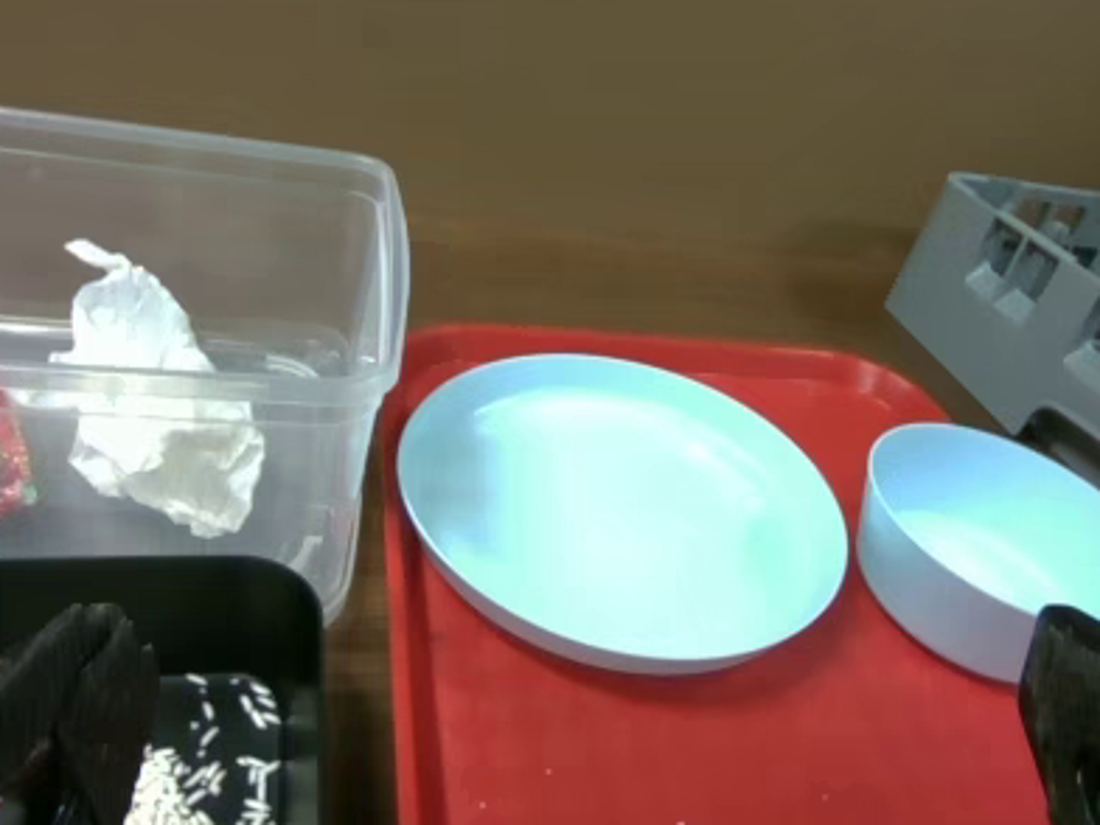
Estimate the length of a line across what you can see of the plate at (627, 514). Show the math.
Actual span ≈ 18.1 cm
Edges: (403, 443), (837, 587)
Span in the image = sqrt((837 - 403)^2 + (587 - 443)^2) = 457 px
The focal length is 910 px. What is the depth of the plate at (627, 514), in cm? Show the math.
Depth = focal length * actual span / span in the image = 910 * 18.1 / 457 = 36.0 cm
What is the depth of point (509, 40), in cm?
57.4
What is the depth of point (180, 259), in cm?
40.5
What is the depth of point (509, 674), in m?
0.304
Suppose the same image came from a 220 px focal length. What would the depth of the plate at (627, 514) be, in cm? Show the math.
Depth = focal length * actual span / span in the image = 220 * 18.1 / 457 = 8.7 cm
